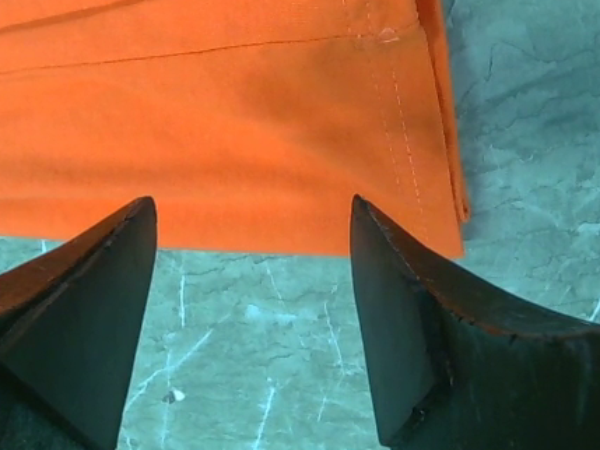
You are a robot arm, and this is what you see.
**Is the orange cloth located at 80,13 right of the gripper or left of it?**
left

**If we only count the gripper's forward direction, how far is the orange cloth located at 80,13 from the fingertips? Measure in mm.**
88

